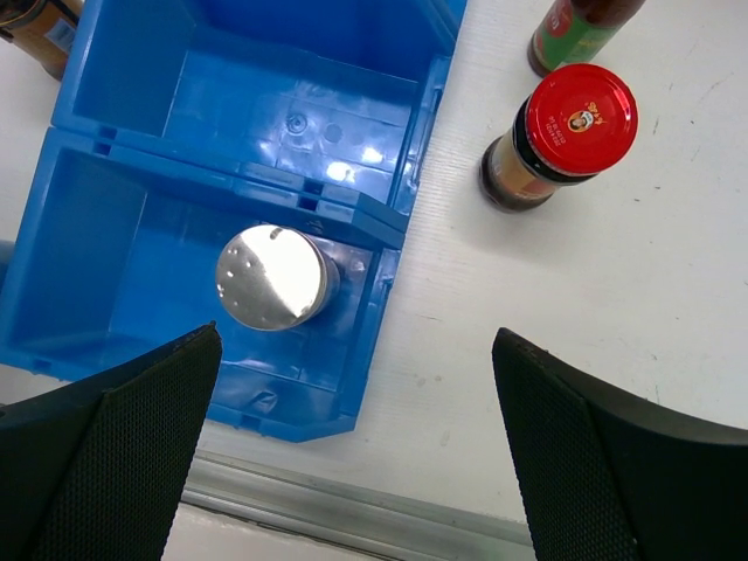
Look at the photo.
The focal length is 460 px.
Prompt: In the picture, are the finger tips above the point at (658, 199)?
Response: No

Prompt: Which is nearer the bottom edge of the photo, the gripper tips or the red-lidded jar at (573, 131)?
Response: The gripper tips

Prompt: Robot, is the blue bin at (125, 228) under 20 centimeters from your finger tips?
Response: No

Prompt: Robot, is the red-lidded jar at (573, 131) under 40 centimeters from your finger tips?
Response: Yes

